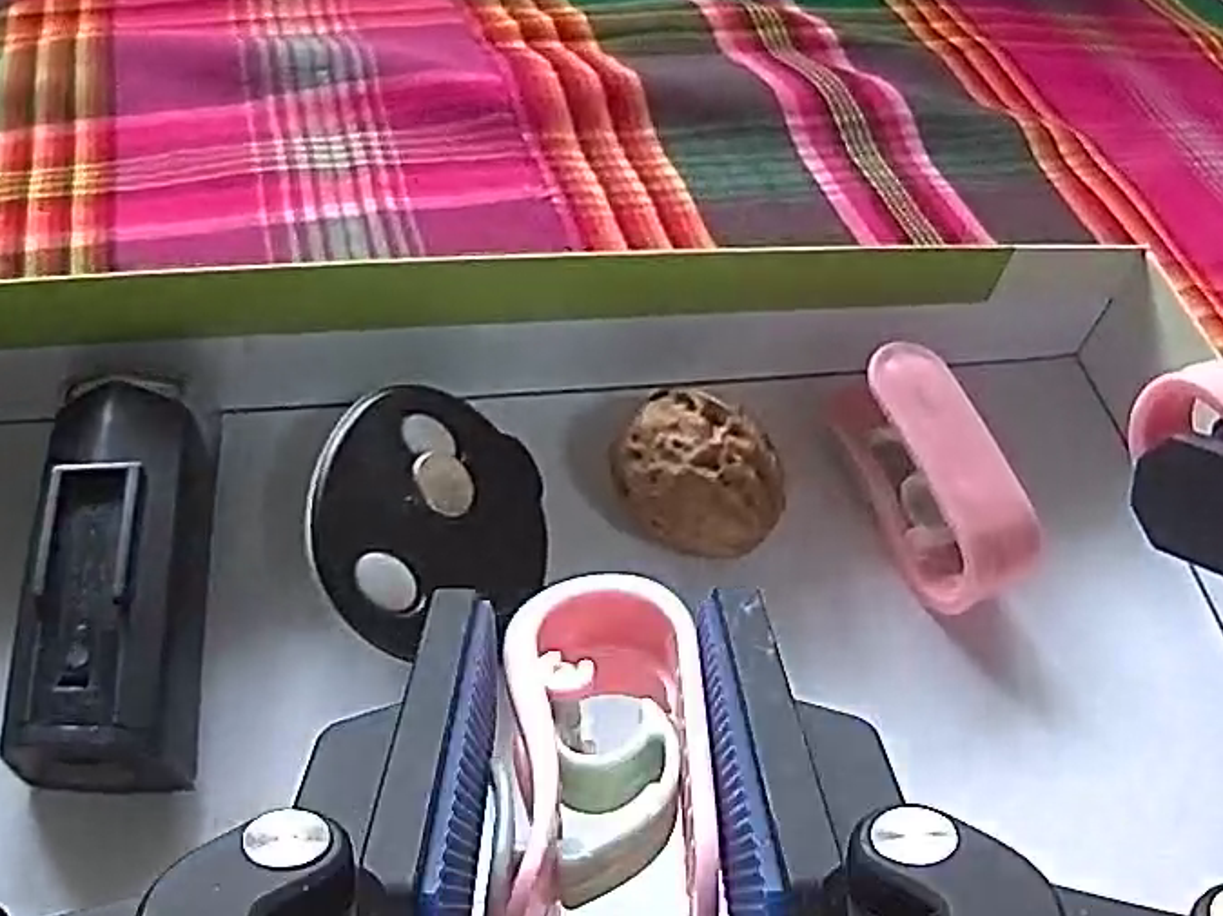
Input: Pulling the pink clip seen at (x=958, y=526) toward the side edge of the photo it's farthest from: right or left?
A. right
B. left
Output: B. left
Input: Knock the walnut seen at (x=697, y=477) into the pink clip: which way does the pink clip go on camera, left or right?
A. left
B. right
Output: B. right
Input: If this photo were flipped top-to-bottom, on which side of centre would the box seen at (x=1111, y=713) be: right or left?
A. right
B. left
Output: A. right
